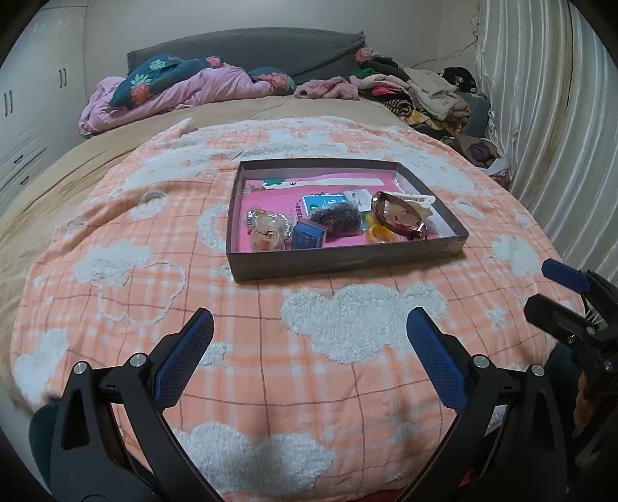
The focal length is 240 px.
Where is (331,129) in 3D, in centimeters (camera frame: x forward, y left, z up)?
(69.6, -7.3, 37.2)

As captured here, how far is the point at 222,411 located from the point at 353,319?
0.485 ft

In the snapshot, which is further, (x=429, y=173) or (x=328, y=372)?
(x=429, y=173)

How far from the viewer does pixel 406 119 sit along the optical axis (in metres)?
1.44

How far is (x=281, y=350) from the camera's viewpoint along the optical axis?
19.3cm

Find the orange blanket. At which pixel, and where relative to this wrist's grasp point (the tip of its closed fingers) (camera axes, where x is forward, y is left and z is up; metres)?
[155, 270], offset (0.101, 0.176, 0.006)

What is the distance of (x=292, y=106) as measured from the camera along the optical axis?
3.337 ft

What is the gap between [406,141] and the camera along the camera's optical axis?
67.0 centimetres

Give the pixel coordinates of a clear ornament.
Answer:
(265,232)

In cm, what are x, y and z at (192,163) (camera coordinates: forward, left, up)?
(44.8, 24.9, 17.6)

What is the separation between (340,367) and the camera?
0.18m

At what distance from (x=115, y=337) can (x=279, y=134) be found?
61.7 cm

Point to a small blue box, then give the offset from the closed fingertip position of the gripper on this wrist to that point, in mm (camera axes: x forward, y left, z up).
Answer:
[307, 236], offset (106, 1, 45)

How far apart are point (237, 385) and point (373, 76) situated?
1.88 meters

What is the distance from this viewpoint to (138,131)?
0.80 metres

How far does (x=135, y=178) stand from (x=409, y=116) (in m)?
1.71

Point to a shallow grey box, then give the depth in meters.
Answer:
(340, 265), 0.250 meters

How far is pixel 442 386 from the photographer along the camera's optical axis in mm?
66

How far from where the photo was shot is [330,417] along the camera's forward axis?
154 millimetres

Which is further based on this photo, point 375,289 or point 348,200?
point 348,200

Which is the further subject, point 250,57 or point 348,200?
point 250,57
